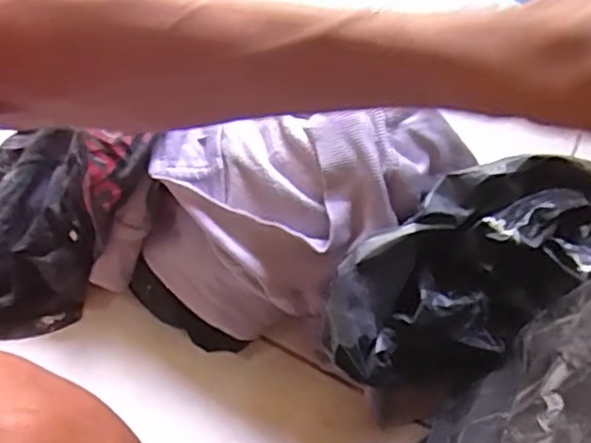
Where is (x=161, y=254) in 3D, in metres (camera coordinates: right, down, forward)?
(-0.117, 0.029, 0.602)

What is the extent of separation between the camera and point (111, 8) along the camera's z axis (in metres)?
0.252

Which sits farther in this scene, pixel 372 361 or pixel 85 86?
pixel 372 361

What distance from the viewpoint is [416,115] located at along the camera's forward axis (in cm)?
51.2

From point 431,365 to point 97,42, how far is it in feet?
1.240

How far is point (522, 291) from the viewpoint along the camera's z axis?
534 mm

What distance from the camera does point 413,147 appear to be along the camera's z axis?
20.26 inches

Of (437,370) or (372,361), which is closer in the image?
(372,361)

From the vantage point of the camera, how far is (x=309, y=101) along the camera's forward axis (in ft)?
0.869

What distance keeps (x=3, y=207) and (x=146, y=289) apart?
150 millimetres

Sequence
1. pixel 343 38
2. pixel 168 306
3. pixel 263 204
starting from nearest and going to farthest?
pixel 343 38 < pixel 263 204 < pixel 168 306

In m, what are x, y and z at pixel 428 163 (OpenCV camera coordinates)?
(0.101, -0.044, 0.518)

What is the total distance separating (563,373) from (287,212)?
22.9 centimetres

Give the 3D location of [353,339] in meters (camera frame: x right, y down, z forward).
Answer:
(0.040, 0.082, 0.475)

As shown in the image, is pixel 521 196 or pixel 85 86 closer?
pixel 85 86

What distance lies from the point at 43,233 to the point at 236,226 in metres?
0.185

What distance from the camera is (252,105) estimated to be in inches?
10.67

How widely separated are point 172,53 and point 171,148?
31.8cm

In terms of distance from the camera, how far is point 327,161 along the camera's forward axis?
50.7cm

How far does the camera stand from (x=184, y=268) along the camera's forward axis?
59.3 centimetres

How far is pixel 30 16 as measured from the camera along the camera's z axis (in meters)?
0.261

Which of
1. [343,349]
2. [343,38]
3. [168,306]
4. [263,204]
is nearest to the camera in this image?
[343,38]

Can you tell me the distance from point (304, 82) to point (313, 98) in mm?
14
